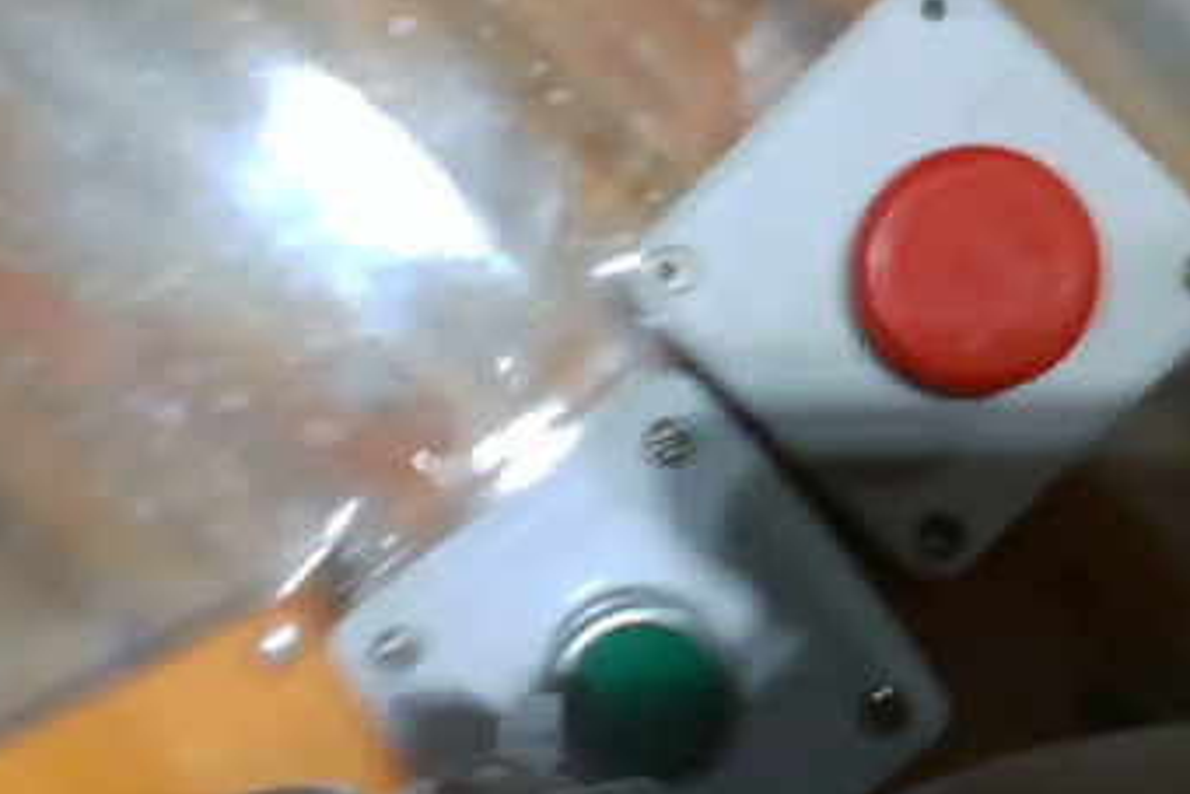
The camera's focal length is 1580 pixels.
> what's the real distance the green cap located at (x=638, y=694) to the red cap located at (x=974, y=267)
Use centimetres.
7.8
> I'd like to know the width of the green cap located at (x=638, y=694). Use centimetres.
2.5
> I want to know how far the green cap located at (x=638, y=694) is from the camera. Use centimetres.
23.0
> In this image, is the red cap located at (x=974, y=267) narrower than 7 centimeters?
Yes
